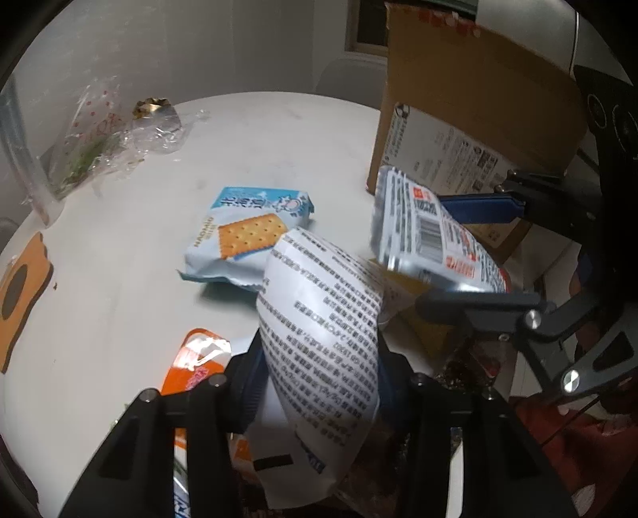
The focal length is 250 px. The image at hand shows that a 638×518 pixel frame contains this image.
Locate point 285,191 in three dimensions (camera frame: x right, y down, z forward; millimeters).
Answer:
(-23, -55, 167)

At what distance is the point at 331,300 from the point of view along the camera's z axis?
0.093 m

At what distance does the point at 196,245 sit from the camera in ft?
0.440

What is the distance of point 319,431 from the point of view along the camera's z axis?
3.01 inches

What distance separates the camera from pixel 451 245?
3.68 inches

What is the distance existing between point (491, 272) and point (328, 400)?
9.6 cm

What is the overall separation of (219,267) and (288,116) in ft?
1.209

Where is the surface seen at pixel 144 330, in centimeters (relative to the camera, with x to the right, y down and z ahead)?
(-12.6, 4.5, 14.1)

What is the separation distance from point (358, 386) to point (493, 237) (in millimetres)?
171

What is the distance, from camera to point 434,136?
14.9cm

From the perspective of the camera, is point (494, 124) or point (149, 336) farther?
point (149, 336)

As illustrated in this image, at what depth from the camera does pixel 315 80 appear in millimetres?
1560

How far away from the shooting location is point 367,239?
0.199 meters

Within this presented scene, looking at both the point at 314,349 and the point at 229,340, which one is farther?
the point at 229,340

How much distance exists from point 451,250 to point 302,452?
4.03 inches

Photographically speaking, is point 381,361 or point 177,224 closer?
point 381,361

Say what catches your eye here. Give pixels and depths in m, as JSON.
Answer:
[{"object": "blue cracker packet", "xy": [247, 235], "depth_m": 0.139}]

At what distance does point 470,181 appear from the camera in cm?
15.2
